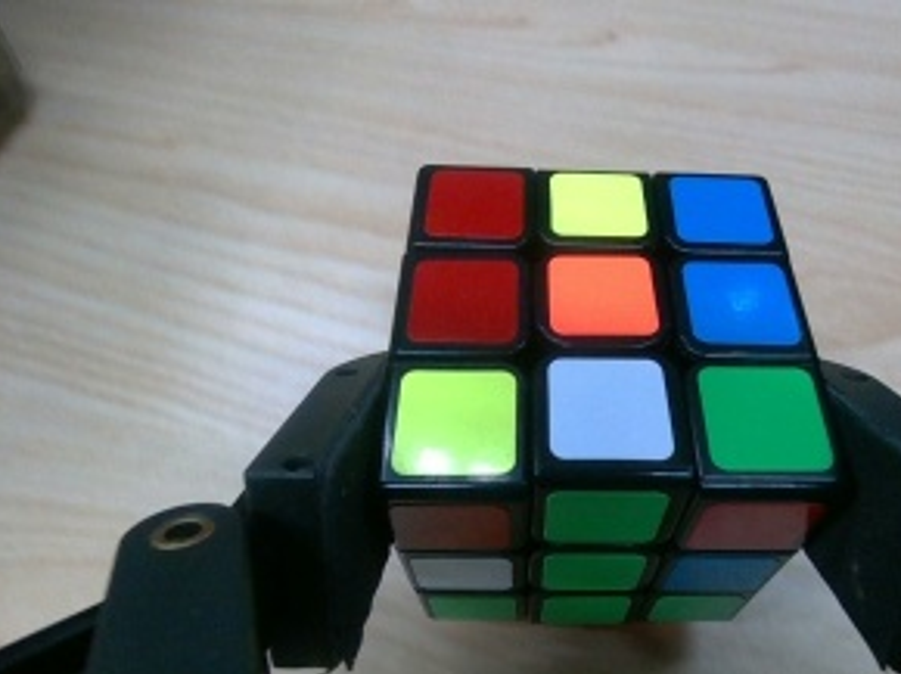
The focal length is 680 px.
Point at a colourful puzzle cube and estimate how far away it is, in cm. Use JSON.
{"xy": [613, 464], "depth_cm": 7.1}
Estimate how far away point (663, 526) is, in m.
0.078
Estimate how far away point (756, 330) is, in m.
0.081
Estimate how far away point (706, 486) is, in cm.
7.2
